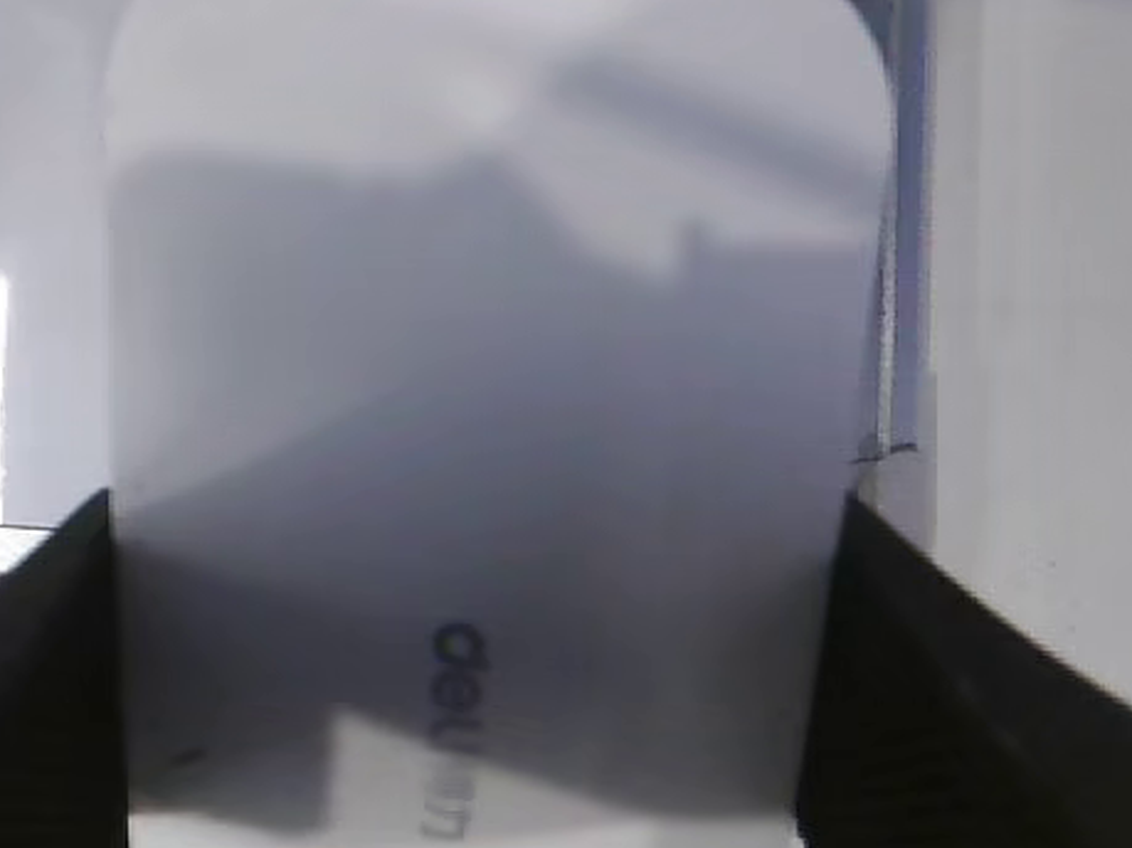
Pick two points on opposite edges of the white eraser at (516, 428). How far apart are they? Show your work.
True size ≈ 6.2 cm
Edge pixels: (117, 428), (857, 428)
Size in pixels = 857 − 117 = 740 px
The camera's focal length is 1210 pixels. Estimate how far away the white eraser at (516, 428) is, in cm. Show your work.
Distance from the camera = focal length × true size / size in pixels = 1210 × 6.2 / 740 = 10.1 cm
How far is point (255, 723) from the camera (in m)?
0.11
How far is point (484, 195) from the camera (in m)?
0.10
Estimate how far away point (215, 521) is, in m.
0.10
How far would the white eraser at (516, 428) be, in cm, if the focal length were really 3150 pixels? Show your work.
Distance from the camera = focal length × true size / size in pixels = 3150 × 6.2 / 740 = 26.4 cm
